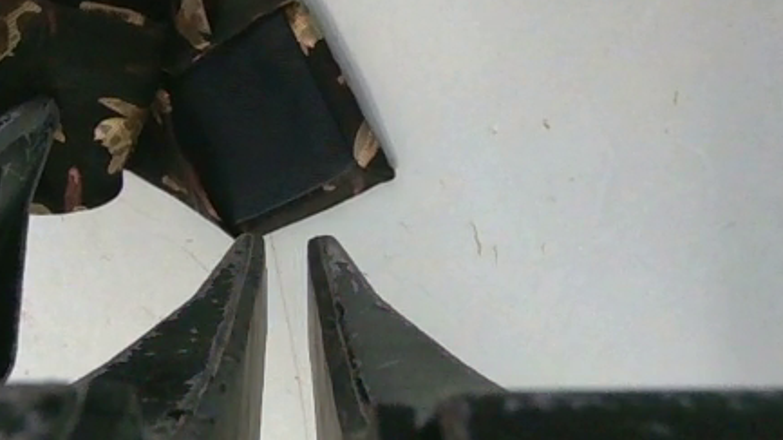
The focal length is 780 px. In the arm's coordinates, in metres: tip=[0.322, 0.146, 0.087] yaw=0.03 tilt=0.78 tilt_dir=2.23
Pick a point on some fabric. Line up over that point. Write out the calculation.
Fabric: pixel (28, 8)
Going straight down, the gripper lands at: (432, 153)
Offset right in the image: about -0.091 m
Offset up in the image: about 0.041 m
Image right, in the arm's axes = (cos(yaw), sin(yaw)) = (cos(0.03), sin(0.03)) = (1.000, 0.030)
Image up, in the arm's axes = (-sin(yaw), cos(yaw)) = (-0.030, 1.000)
Move = offset right * image right + offset up * image up = -0.091 * (1.000, 0.030) + 0.041 * (-0.030, 1.000) = (-0.092, 0.038) m
Goal = tip + move = (0.322, 0.146) + (-0.092, 0.038) = (0.230, 0.184) m
Distance to move = sqrt((-0.092)^2 + 0.038^2) = 0.100 m
Lined up before moving (within 0.02 m)? 0.100 >= 0.02, so no
